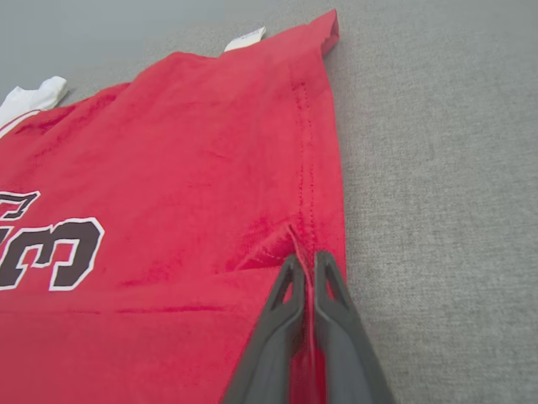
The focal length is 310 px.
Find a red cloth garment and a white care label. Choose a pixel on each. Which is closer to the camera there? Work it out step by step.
Red cloth garment: at (109, 236), depth: about 16.9 cm
White care label: at (250, 38), depth: about 22.2 cm
Comparison: 16.9 < 22.2
Closer to the camera: red cloth garment
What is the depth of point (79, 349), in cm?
13.8
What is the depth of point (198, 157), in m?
0.177
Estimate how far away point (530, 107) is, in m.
0.137
